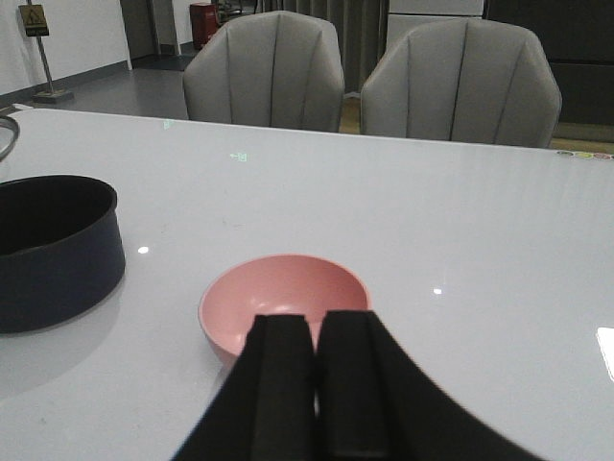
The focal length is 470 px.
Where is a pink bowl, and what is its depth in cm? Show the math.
Location: (280, 283)
Endpoints: (200, 323), (360, 282)
Apparent size = √((360 - 200)² + (323 - 282)²) = 165 px
Physical size ≈ 13.8 cm
Distance from the camera = focal length · physical size / apparent size = 470 · 13.8 / 165 = 39.3 cm
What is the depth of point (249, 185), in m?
0.705
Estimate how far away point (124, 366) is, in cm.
39.3
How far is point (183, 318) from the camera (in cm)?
44.5
